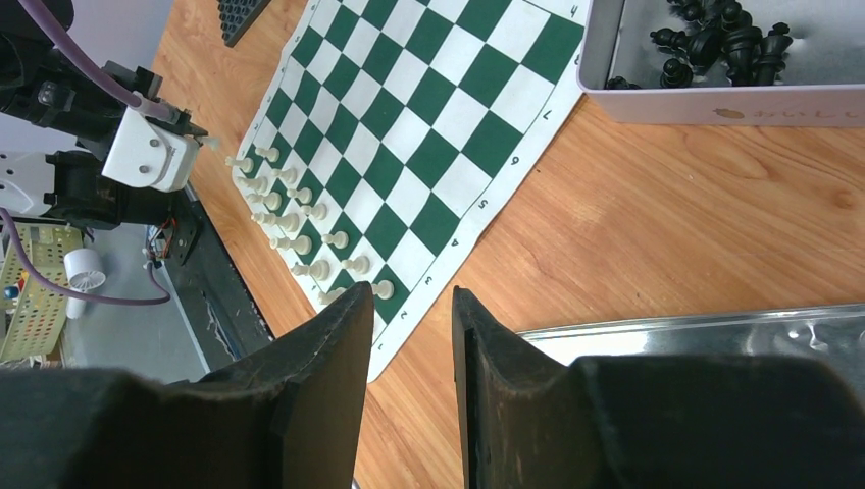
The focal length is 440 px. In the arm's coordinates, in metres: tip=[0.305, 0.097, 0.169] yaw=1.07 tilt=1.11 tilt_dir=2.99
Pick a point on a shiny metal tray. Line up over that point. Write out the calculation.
Shiny metal tray: pixel (818, 333)
Spot straight below the gripper: (563, 295)
Gap right in the image: about 0.120 m
Gap up in the image: about -0.019 m
Image right, in the arm's axes = (cos(yaw), sin(yaw)) = (cos(1.07), sin(1.07)) = (0.480, 0.877)
Image up, in the arm's axes = (-sin(yaw), cos(yaw)) = (-0.877, 0.480)
Move = gap right * image right + gap up * image up = 0.120 * (0.480, 0.877) + (-0.019) * (-0.877, 0.480) = (0.074, 0.096) m
Goal = tip + move = (0.305, 0.097) + (0.074, 0.096) = (0.379, 0.193) m
Distance to move = sqrt(0.074^2 + 0.096^2) = 0.121 m
Lined up before the move (within 0.02 m)? 0.121 >= 0.02, so no
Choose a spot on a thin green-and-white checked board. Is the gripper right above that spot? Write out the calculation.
Thin green-and-white checked board: pixel (421, 96)
Spot straight below the gripper: (563, 295)
Gap right in the image: about -0.110 m
Gap up in the image: about 0.161 m
Image right, in the arm's axes = (cos(yaw), sin(yaw)) = (cos(1.07), sin(1.07)) = (0.480, 0.877)
Image up, in the arm's axes = (-sin(yaw), cos(yaw)) = (-0.877, 0.480)
Move = gap right * image right + gap up * image up = -0.110 * (0.480, 0.877) + 0.161 * (-0.877, 0.480) = (-0.194, -0.019) m
Goal = tip + move = (0.305, 0.097) + (-0.194, -0.019) = (0.111, 0.078) m
Distance to move = sqrt((-0.194)^2 + (-0.019)^2) = 0.195 m
Lined up (within 0.02 m)? 0.195 >= 0.02, so no
